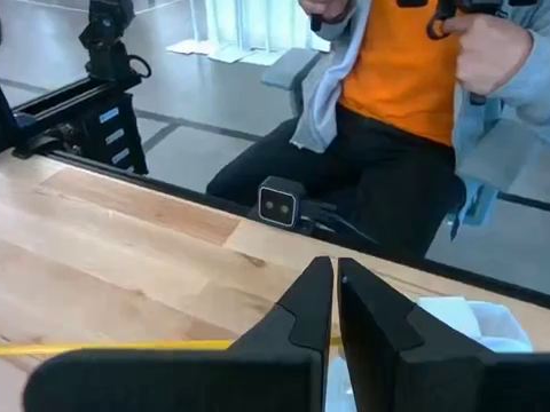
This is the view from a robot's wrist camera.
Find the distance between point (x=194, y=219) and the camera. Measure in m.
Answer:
0.445 meters
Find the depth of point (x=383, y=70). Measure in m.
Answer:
0.725 meters
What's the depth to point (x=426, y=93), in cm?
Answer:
70.7 centimeters
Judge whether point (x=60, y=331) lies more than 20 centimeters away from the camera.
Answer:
yep
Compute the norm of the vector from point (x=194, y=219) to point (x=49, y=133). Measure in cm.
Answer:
32.0 centimeters
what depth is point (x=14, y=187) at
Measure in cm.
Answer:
49.2 centimeters
